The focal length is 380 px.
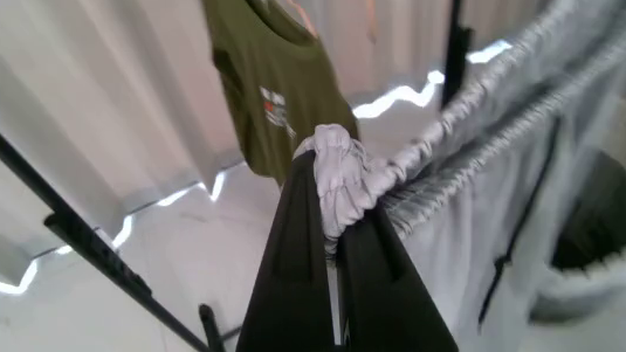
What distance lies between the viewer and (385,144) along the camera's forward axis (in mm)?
1572

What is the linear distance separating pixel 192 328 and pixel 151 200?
0.582m

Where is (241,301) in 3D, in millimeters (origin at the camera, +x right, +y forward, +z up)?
(-226, 1186, -394)

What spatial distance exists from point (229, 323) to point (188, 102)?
2.447 ft

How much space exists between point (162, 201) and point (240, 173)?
338mm

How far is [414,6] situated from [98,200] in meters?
1.376

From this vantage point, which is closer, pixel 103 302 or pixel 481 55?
pixel 103 302

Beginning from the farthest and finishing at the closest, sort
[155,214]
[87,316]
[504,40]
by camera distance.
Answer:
[504,40], [155,214], [87,316]

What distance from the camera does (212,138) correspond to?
1449mm

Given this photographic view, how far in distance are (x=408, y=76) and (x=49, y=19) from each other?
4.405 ft

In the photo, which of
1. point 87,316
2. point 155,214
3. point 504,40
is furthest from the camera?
point 504,40

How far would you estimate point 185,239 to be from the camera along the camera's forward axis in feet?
4.536

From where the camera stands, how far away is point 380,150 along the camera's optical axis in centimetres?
154.2

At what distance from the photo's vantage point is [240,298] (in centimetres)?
119.1

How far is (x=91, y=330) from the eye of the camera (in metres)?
1.188

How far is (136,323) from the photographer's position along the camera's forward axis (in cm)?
118.7

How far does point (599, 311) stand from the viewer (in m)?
1.016

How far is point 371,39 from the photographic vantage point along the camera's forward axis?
1.471 meters

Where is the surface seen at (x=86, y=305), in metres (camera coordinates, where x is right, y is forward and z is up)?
(-0.781, 1.254, -0.448)

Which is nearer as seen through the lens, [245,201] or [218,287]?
[218,287]

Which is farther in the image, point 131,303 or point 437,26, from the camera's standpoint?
point 437,26

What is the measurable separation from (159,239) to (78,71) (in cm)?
65.1

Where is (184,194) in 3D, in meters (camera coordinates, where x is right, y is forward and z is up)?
(-0.530, 1.532, -0.077)
